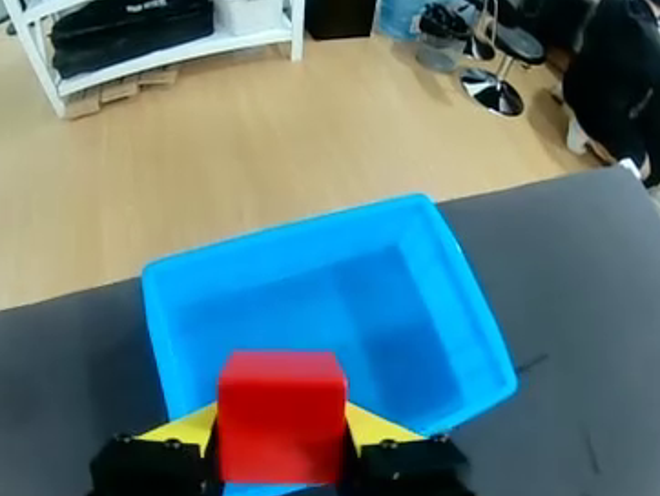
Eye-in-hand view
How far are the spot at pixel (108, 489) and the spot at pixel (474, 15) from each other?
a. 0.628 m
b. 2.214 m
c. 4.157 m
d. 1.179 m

b. 2.214 m

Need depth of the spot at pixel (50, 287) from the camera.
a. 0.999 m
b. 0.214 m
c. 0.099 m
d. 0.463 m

a. 0.999 m

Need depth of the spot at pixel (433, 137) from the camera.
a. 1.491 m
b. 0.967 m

a. 1.491 m

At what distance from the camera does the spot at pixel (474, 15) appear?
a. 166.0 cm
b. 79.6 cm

a. 166.0 cm

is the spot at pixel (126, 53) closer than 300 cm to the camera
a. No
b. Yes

b. Yes

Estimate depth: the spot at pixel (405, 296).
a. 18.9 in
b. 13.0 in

b. 13.0 in

